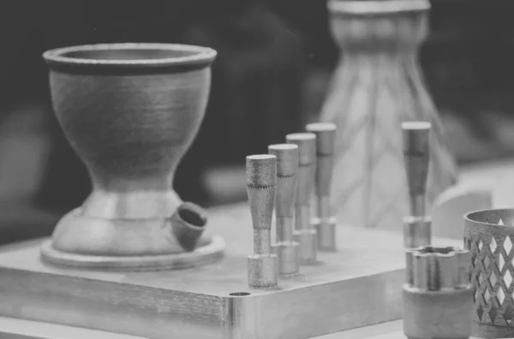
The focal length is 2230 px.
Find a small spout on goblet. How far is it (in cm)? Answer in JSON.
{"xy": [188, 224], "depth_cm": 124.8}
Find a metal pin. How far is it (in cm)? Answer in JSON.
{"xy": [261, 219], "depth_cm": 118.5}
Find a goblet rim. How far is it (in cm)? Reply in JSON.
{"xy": [139, 63], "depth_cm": 122.2}
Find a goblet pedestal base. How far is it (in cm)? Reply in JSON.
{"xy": [140, 261], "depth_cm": 123.9}
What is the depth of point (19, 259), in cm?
127.9
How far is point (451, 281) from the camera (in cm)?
110.6
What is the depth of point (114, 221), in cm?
125.1
